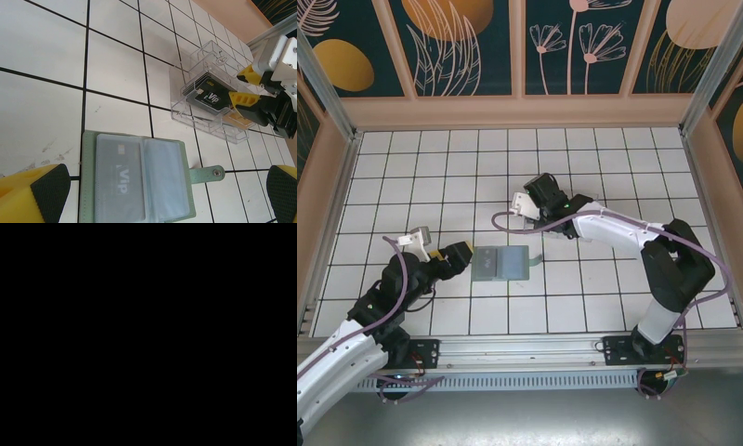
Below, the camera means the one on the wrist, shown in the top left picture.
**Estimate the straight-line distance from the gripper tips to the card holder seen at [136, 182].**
Around 6.0 inches

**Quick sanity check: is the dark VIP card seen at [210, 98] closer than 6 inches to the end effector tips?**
No

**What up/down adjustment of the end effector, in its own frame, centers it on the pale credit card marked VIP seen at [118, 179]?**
Down: 4.0 inches

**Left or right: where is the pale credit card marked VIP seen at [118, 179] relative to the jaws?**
Left

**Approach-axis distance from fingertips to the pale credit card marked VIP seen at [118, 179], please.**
Around 3.5 inches

